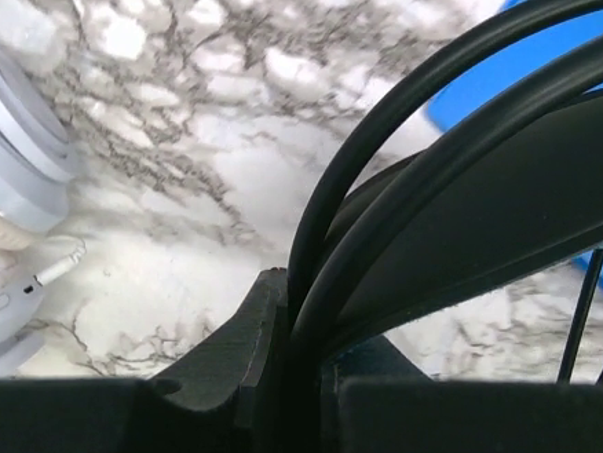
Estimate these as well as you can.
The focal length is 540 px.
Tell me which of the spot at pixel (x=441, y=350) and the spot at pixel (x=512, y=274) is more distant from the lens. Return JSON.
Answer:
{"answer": "spot at pixel (x=441, y=350)"}
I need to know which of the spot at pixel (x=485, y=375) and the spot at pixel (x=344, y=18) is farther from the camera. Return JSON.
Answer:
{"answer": "spot at pixel (x=485, y=375)"}
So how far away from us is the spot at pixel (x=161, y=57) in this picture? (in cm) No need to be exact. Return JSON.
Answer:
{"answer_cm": 28}
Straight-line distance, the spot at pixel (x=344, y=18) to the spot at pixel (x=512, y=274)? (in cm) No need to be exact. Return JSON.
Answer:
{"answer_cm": 25}
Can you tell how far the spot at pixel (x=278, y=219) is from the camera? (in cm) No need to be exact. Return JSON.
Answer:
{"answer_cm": 30}
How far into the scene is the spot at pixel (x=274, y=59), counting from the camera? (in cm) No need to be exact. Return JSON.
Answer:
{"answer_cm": 29}
